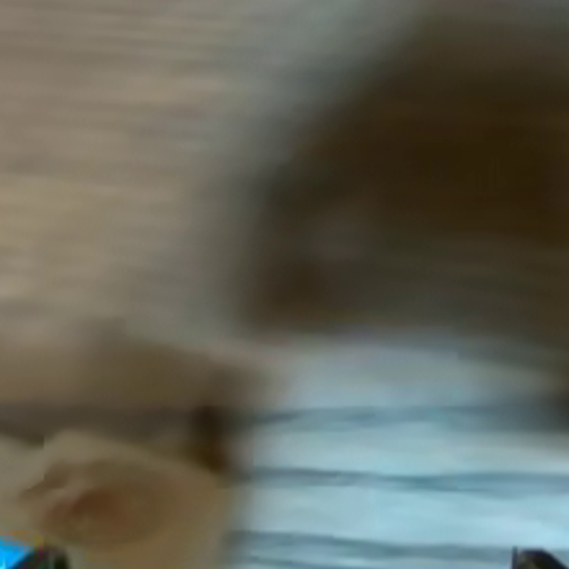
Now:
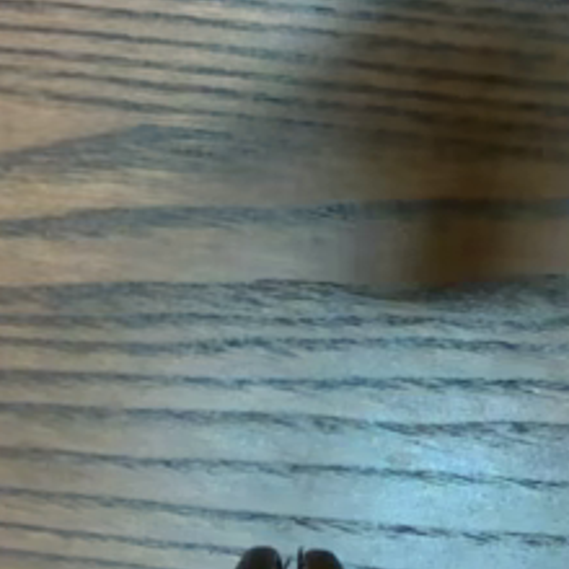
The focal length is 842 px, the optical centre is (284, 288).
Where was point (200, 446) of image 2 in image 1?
out of view
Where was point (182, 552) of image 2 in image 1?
out of view
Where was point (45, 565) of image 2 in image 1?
out of view
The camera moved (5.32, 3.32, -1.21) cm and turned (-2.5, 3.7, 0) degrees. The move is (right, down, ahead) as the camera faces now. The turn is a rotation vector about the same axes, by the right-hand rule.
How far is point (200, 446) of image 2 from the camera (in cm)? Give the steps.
Same point in image 1: out of view, so can't triangulate
Depth ≈ 14.3 cm
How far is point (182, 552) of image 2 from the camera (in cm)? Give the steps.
Same point in image 1: out of view, so can't triangulate
Depth ≈ 15.2 cm
